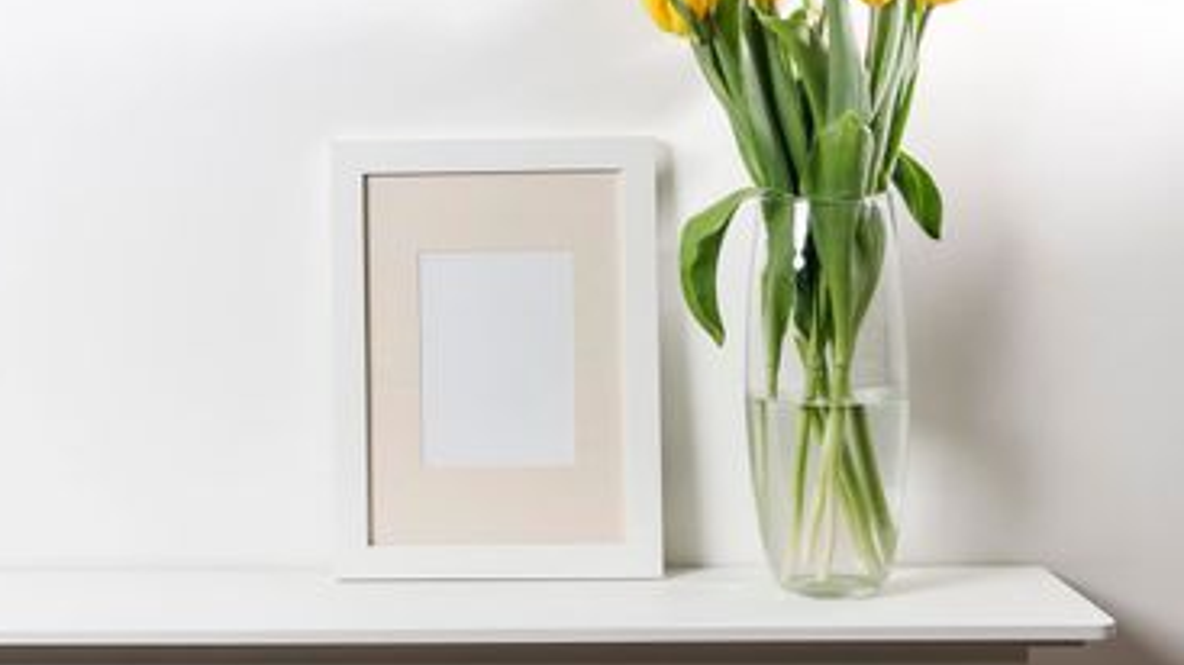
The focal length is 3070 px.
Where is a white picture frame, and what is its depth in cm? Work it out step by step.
Location: (627, 356)
Opposite edges: (485, 140), (514, 576)
Apparent span = √((514 − 485)² + (576 − 140)²) = 437 px
True span ≈ 34.8 cm
Depth = focal length × true span ÷ apparent span = 3070 × 34.8 ÷ 437 = 244.5 cm
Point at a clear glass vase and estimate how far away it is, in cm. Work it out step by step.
Location: (827, 392)
Opposite edges: (824, 201), (830, 595)
Apparent span = √((830 − 824)² + (595 − 201)²) = 394 px
True span ≈ 30.2 cm
Depth = focal length × true span ÷ apparent span = 3070 × 30.2 ÷ 394 = 235.3 cm
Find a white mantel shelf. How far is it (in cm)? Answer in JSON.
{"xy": [340, 618], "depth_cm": 233.8}
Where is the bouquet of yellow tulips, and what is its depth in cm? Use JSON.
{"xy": [814, 153], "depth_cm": 233.2}
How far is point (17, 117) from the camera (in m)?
2.48
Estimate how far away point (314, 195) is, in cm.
248.1
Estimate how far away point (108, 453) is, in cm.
250.0
